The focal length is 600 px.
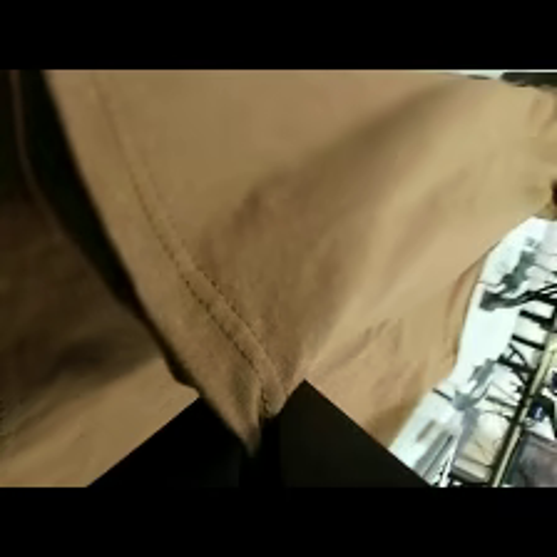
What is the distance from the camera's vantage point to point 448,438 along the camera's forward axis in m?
0.963

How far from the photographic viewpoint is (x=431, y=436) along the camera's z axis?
839mm

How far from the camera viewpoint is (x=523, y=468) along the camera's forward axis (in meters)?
3.064

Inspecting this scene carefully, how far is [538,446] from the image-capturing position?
2.979m

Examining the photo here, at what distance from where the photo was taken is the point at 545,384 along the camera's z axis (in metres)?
2.795

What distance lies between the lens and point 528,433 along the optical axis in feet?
9.813

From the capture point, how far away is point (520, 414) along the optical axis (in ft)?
9.345
